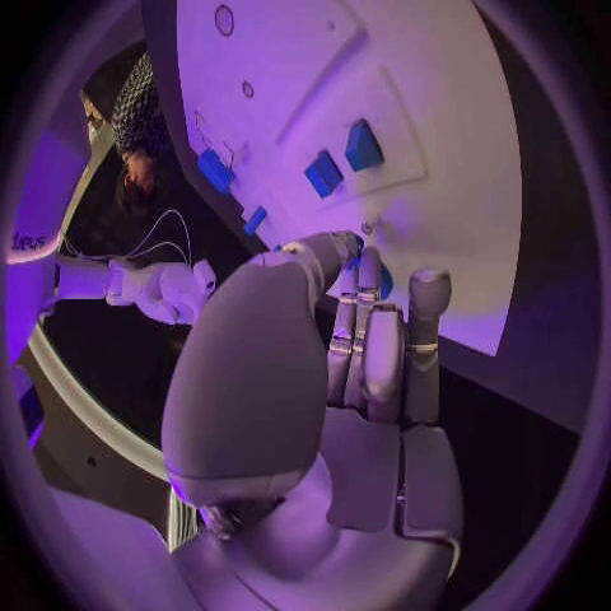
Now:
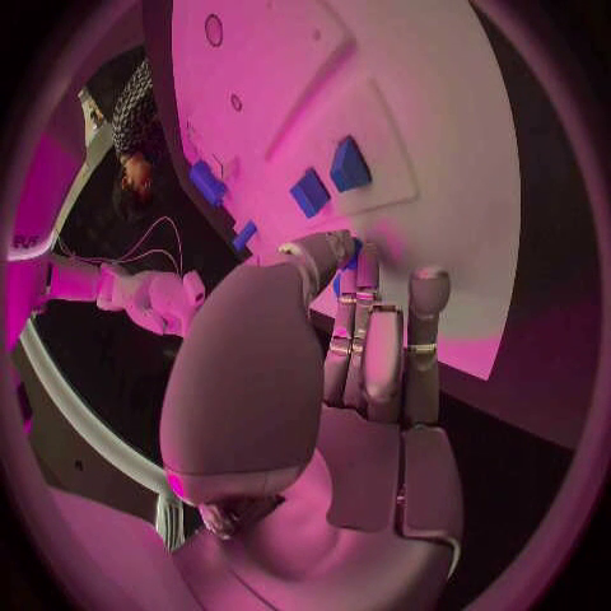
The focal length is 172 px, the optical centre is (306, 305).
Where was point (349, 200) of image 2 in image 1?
[362, 180]
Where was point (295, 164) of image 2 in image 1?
[308, 148]
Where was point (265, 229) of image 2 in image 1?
[275, 214]
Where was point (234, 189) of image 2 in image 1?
[244, 175]
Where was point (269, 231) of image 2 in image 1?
[279, 215]
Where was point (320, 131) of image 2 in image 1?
[333, 115]
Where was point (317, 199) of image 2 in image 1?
[330, 179]
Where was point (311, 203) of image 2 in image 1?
[325, 183]
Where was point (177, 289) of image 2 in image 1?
[188, 279]
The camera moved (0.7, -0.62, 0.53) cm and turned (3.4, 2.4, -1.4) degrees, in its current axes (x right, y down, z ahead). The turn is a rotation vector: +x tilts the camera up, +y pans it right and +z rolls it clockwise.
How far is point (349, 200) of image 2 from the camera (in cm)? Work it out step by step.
Match in image 1: (362, 180)
Lens distortion: too large to triangulate
Depth by eye ≈ 10.3 cm
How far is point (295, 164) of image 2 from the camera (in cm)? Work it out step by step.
Match in image 1: (308, 148)
Lens distortion: too large to triangulate
Depth by eye ≈ 11.3 cm
